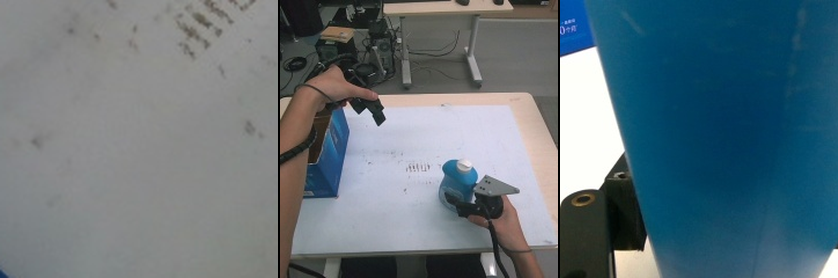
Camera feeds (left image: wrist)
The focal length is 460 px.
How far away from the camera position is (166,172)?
314 millimetres

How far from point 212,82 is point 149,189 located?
0.083 meters

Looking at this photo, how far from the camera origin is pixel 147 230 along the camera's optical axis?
0.317 meters

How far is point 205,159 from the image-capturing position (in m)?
0.318

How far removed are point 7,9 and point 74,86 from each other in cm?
6.6

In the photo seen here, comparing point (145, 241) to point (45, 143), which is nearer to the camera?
point (45, 143)

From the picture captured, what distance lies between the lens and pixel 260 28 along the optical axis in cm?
31.3

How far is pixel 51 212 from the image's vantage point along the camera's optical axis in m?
0.303

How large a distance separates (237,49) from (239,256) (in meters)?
0.144

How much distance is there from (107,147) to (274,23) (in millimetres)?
139

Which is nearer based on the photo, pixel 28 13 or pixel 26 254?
pixel 28 13

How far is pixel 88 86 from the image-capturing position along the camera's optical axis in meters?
0.296

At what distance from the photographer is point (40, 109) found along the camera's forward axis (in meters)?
0.293

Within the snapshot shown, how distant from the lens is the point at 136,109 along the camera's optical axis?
304mm

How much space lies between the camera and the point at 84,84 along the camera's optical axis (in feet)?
0.970

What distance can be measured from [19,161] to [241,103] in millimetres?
154

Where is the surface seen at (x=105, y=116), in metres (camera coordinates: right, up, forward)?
(-0.023, 0.015, 0.301)

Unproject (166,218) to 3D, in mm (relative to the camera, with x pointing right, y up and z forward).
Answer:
(17, -54, 318)

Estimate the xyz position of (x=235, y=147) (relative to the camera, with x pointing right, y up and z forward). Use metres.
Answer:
(0.064, -0.005, 0.321)

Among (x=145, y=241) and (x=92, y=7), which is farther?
(x=145, y=241)

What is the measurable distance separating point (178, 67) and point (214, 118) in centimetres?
4.2
